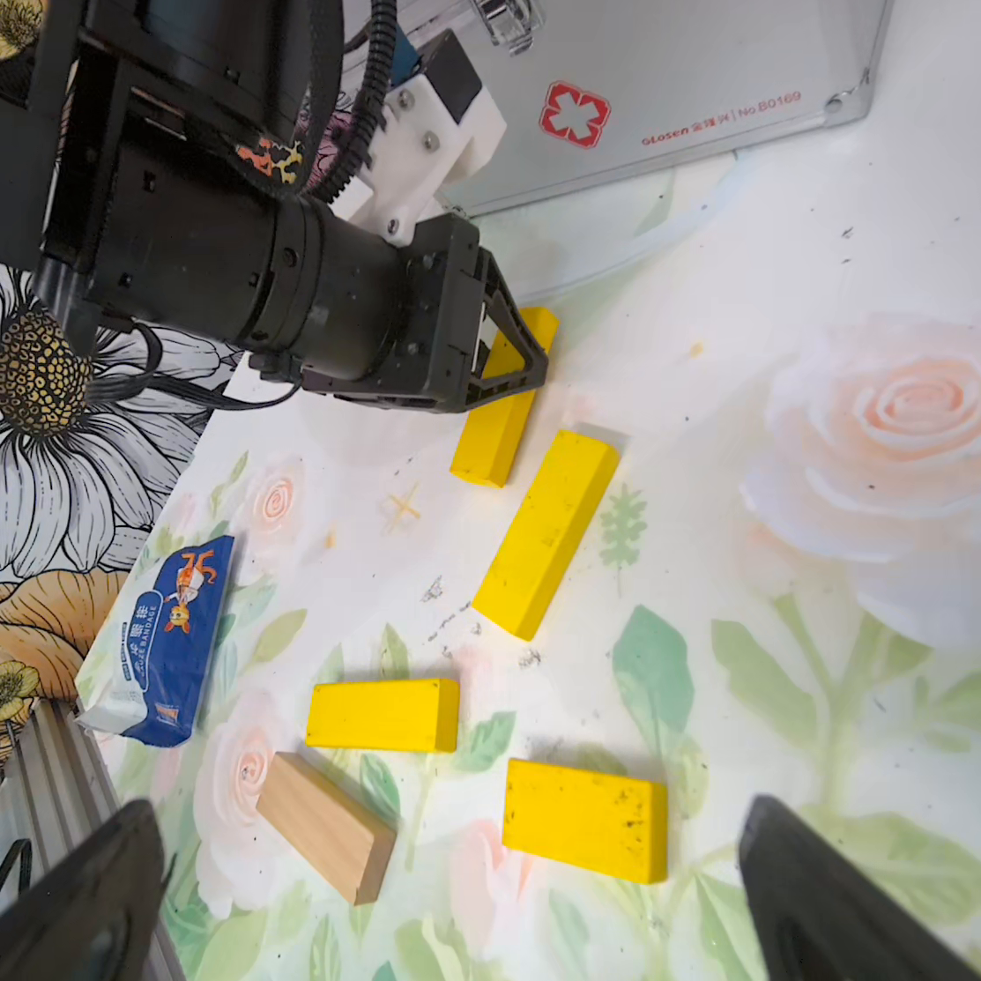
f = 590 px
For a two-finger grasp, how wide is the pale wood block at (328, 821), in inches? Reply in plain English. The width of the pale wood block at (328, 821) is 1.5 in.
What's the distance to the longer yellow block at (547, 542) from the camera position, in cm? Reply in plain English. The depth of the longer yellow block at (547, 542) is 27.2 cm.
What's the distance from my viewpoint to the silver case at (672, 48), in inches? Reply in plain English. The distance from the camera to the silver case at (672, 48) is 10.6 in.
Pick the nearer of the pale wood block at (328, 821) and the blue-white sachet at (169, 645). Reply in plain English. Looking at the pale wood block at (328, 821) and the blue-white sachet at (169, 645), what sits nearer the lens is the pale wood block.
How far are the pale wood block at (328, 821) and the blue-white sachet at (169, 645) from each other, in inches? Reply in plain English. The segment joining the pale wood block at (328, 821) and the blue-white sachet at (169, 645) has a length of 7.8 in.
